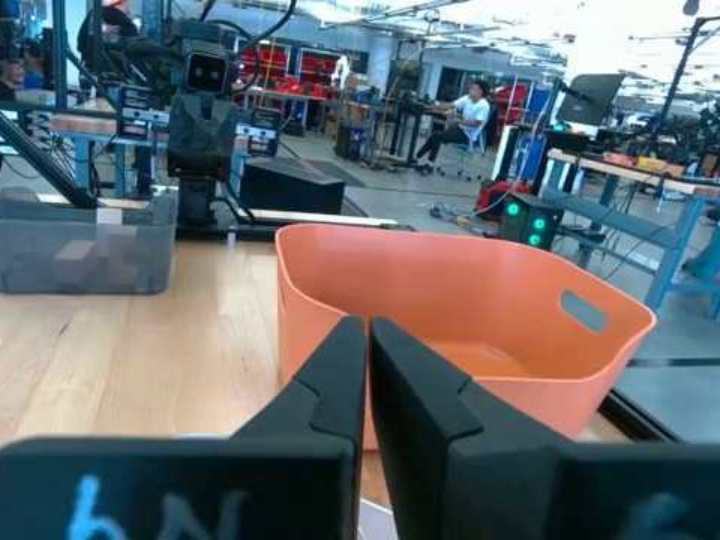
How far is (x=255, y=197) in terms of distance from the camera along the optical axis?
2.670m

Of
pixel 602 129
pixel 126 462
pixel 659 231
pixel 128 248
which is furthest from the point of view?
pixel 602 129

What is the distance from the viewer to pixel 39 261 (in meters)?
0.459

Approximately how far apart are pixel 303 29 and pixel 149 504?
17.924ft

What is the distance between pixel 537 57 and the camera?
498.3cm

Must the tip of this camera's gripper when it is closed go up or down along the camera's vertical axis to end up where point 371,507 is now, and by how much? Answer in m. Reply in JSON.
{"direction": "down", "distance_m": 0.116}

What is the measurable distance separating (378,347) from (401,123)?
530.8 cm

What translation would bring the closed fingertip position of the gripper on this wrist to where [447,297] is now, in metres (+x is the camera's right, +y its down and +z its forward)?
(0.088, 0.010, 0.396)

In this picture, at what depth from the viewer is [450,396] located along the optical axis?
0.074 metres

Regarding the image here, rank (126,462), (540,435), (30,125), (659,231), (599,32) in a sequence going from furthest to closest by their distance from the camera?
(599,32), (659,231), (30,125), (540,435), (126,462)

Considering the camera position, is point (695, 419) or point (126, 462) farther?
point (695, 419)

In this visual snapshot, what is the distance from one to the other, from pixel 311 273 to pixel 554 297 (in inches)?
9.03

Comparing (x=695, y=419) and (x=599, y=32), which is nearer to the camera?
(x=695, y=419)

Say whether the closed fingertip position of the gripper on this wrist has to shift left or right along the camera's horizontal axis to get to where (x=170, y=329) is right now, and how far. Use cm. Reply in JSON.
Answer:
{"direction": "left", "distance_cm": 18.6}

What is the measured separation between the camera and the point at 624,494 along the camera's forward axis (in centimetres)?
3.7

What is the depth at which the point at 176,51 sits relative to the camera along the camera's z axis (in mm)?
573

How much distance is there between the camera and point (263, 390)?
400 millimetres

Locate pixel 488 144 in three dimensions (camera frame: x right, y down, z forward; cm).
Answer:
(137.1, -135.7, 539.0)

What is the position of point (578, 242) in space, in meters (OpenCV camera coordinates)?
(1.742, -0.225, 4.078)

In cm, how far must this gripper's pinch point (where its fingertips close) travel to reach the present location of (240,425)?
27.6

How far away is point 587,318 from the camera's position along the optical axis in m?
0.438

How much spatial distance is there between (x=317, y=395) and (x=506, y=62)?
5.577m

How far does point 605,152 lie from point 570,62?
1665mm

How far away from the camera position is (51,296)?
47.4 centimetres

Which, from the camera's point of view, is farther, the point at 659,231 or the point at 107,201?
the point at 659,231

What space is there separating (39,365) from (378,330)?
1.250 feet

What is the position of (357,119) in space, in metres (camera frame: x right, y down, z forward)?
(-0.036, -1.615, 5.202)
